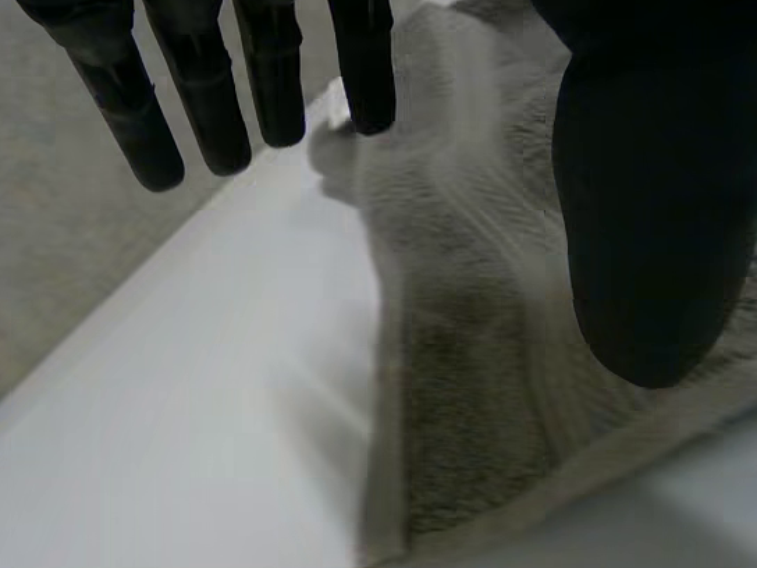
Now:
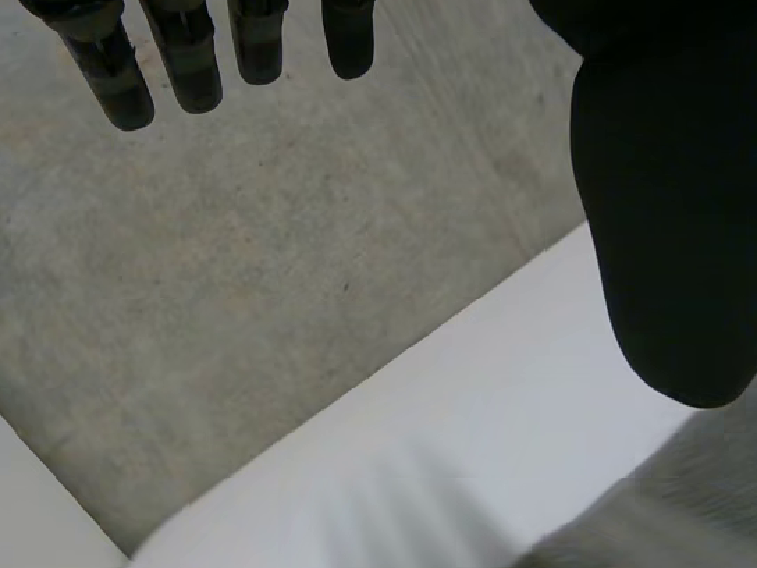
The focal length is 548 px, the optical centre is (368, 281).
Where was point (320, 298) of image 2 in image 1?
[101, 181]
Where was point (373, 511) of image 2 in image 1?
[153, 321]
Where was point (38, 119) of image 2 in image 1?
out of view
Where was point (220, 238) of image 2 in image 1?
out of view
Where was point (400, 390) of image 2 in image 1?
[183, 244]
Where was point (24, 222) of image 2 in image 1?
out of view
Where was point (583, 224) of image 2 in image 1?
[326, 88]
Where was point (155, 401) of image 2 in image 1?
out of view
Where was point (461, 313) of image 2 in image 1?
[233, 178]
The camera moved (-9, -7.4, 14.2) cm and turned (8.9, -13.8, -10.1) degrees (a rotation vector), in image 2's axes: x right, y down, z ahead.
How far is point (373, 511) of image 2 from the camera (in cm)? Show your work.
Same point in image 1: (153, 321)
Lens distortion: small
Without the rotation = (153, 321) rotated by (-8.9, 13.8, 10.1) degrees = (281, 377)
Shift in y = 377 - 511 = -134 px
Pixels from centre = 377 - 281 = 96 px
Depth = (focal length · move down - pixels from centre · move ahead) / shift = (548 · (-7.4) - 96 · 14.2) / (-134) = (-4055.2 - 1363.2) / (-134) = -5418.4 / (-134) = 40.4 cm
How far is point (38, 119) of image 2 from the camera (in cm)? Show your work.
Same point in image 1: out of view, so can't triangulate
Depth ≈ 52.7 cm
